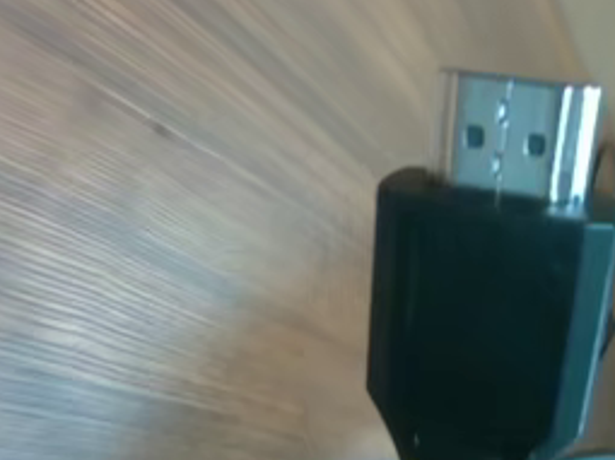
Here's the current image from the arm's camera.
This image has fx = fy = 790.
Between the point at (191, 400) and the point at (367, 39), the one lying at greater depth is the point at (367, 39).
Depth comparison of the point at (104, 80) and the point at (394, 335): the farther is the point at (104, 80).
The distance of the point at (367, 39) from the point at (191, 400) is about 0.210 metres.
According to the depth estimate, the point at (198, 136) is 0.351 metres from the camera.
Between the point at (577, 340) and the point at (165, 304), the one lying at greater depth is the point at (165, 304).
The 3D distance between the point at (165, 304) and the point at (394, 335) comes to 0.276 metres.
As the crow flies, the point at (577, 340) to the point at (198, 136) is 0.287 metres.
